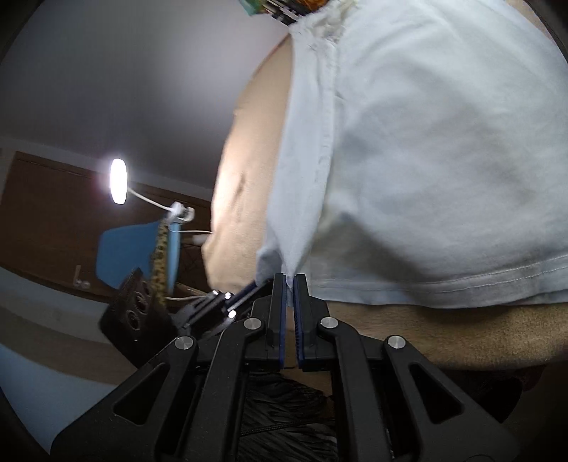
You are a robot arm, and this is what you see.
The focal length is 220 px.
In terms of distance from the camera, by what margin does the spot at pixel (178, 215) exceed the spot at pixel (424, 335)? Approximately 0.580 metres.
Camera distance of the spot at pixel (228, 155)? Approximately 0.449 metres.
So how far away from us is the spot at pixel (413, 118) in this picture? Approximately 0.113 metres.
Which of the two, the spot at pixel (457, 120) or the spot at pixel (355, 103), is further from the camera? The spot at pixel (355, 103).
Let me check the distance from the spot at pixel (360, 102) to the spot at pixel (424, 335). Approximately 0.174 metres.
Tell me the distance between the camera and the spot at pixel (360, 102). Approximately 0.153 metres.
